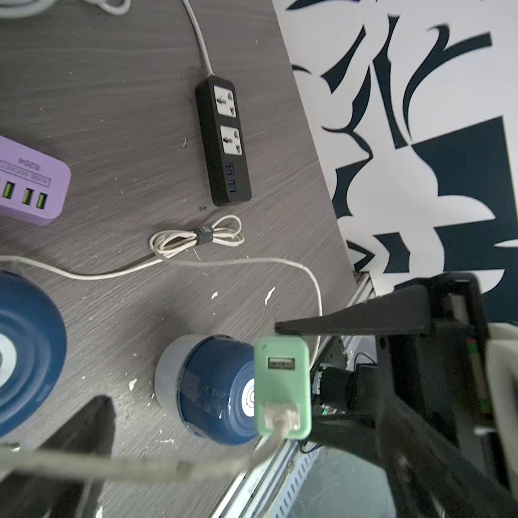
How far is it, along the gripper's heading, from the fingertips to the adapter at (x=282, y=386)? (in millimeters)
The approach depth from the fingertips to the adapter at (x=282, y=386) is about 25 millimeters.

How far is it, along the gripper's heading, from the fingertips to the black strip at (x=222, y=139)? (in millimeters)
The approach depth from the fingertips to the black strip at (x=222, y=139) is about 343 millimeters.

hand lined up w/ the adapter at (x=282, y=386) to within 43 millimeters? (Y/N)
Y

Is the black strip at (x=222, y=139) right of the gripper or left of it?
To bring the tool in line with the black strip at (x=222, y=139), nudge it left.

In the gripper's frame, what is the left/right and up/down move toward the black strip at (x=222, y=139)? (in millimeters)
In the end effector's frame, pointing the fingers straight at the black strip at (x=222, y=139) calls for a shift of 20 millimeters left and 37 millimeters up.

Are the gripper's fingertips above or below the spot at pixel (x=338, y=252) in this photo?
In the photo, the gripper's fingertips are below the spot at pixel (x=338, y=252).

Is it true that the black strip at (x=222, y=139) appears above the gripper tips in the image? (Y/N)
Y.

